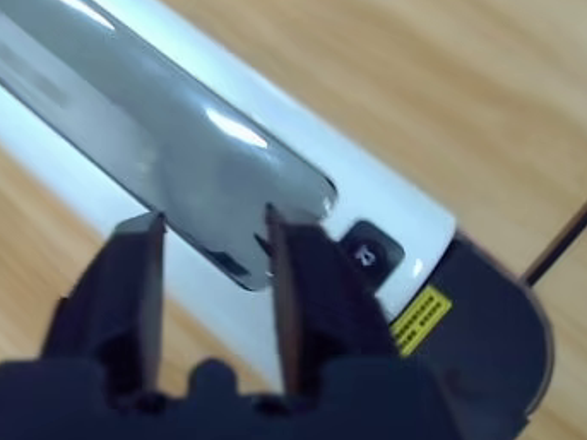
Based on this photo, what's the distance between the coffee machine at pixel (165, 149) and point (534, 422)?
33.9 centimeters

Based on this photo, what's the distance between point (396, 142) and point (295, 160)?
24.2 centimeters

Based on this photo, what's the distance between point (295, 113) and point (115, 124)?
6.9 centimeters

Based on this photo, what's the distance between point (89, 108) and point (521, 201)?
32.7 centimeters

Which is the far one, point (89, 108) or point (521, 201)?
point (521, 201)

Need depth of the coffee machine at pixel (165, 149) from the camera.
18.3 centimeters

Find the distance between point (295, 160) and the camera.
18.6 centimeters

